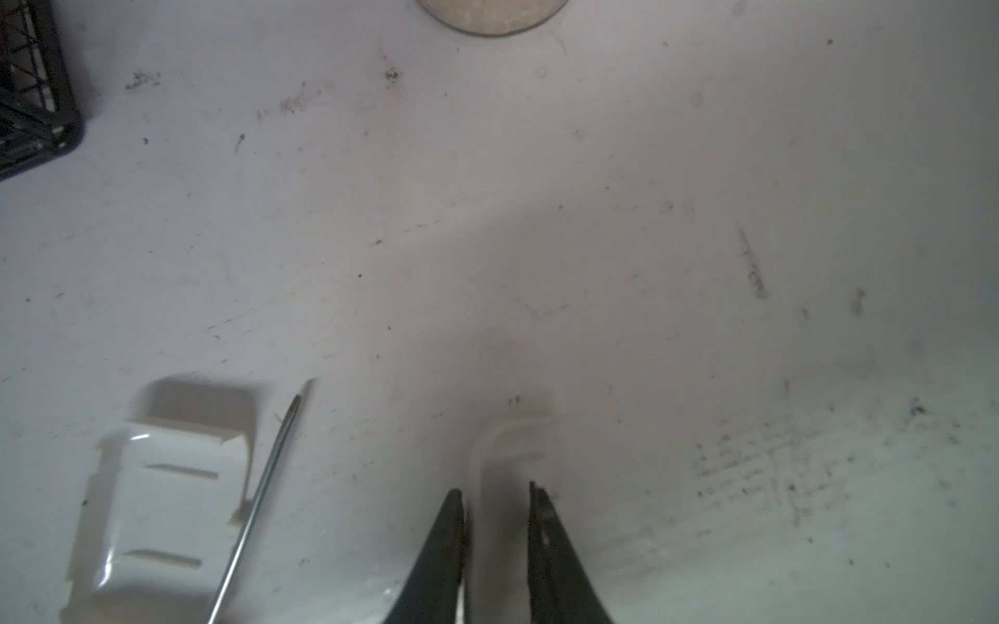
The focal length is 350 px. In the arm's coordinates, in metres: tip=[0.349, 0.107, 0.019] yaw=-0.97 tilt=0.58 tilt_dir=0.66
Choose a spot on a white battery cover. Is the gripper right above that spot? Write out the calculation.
White battery cover: at (156, 486)
Where the gripper would land: (495, 492)
Offset right in the image ≈ -0.100 m
Offset up in the image ≈ 0.002 m
Image right, in the arm's axes = (cos(yaw), sin(yaw)) = (cos(-0.97), sin(-0.97)) = (0.565, -0.825)
Image up, in the arm's axes = (-sin(yaw), cos(yaw)) = (0.825, 0.565)
Move = offset right × image right + offset up × image up = -0.100 × (0.565, -0.825) + 0.002 × (0.825, 0.565) = (-0.055, 0.084) m
Goal = tip + move = (0.349, 0.107) + (-0.055, 0.084) = (0.294, 0.191) m
Distance to move = √((-0.055)² + 0.084²) = 0.100 m
Lined up (within 0.02 m)? 0.100 ≥ 0.02, so no
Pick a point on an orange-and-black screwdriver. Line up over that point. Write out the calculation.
Orange-and-black screwdriver: at (268, 473)
Where the gripper would land: (495, 492)
Offset right in the image ≈ -0.068 m
Offset up in the image ≈ 0.005 m
Image right, in the arm's axes = (cos(yaw), sin(yaw)) = (cos(-0.97), sin(-0.97)) = (0.565, -0.825)
Image up, in the arm's axes = (-sin(yaw), cos(yaw)) = (0.825, 0.565)
Move = offset right × image right + offset up × image up = -0.068 × (0.565, -0.825) + 0.005 × (0.825, 0.565) = (-0.034, 0.059) m
Goal = tip + move = (0.349, 0.107) + (-0.034, 0.059) = (0.315, 0.166) m
Distance to move = √((-0.034)² + 0.059²) = 0.068 m
Lined up before the move (within 0.02 m)? 0.068 ≥ 0.02, so no
